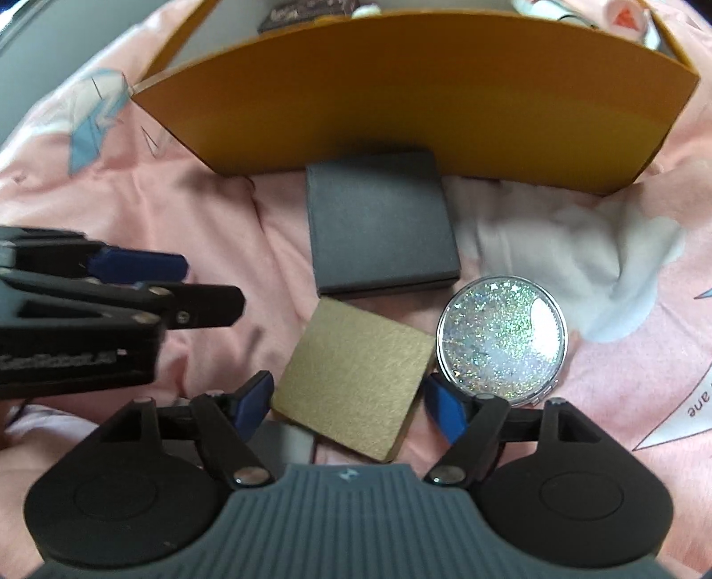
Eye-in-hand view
3D dist the spot at [477, 42] to the spot at [248, 181] (millimeters): 187
3D dist the spot at [526, 234] to the spot at [78, 339] (millimeters): 202
3D dist the spot at [374, 228] to the spot at [509, 272] (millimeters): 79
the spot at [477, 42] range from camera (millimeters): 93
range to the spot at [374, 228] (millimeters): 162
depth at the spot at [509, 272] (millimeters): 170
closer: the spot at [248, 181] or the spot at [78, 339]: spot at [78, 339]
